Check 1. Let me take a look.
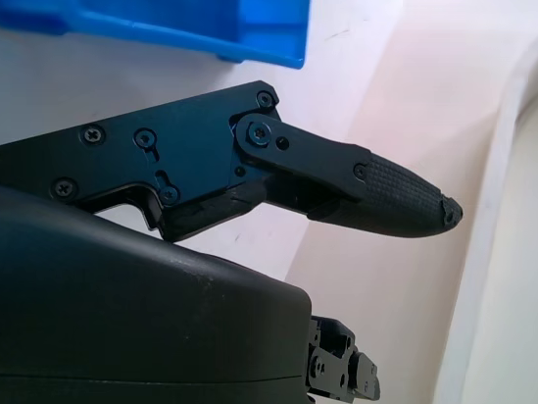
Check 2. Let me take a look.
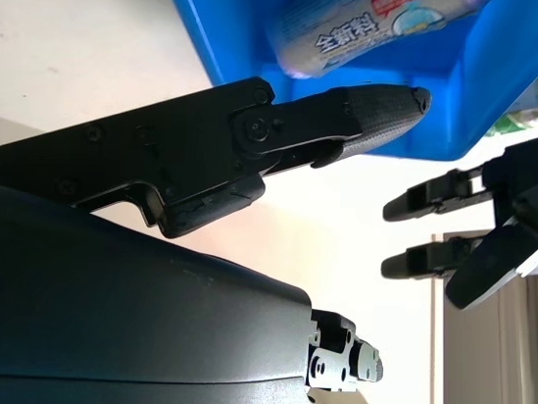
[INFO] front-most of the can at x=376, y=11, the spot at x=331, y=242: The can at x=376, y=11.
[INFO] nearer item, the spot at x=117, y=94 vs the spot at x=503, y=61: The spot at x=503, y=61.
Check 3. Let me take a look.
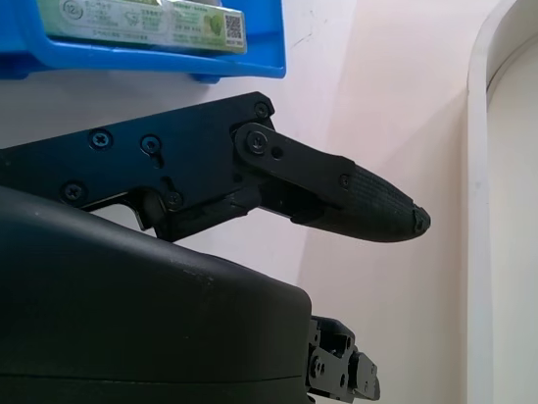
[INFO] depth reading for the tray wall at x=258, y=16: 326 mm.
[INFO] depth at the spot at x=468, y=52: 956 mm.
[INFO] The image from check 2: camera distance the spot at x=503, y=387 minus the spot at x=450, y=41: 1301 mm.
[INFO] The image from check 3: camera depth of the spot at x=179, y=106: 321 mm.
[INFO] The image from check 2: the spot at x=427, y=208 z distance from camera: 289 mm.
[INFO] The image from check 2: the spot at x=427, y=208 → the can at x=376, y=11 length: 160 mm.
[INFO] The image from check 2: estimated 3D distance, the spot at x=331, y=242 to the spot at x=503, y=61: 899 mm.
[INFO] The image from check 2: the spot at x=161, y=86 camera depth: 365 mm.
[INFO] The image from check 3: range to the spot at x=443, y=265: 816 mm.
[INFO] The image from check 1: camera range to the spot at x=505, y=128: 744 mm.
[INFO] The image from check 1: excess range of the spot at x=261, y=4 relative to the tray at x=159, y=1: 70 mm.
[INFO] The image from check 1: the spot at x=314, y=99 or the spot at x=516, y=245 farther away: The spot at x=516, y=245.
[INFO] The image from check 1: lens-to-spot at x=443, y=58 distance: 1010 mm.
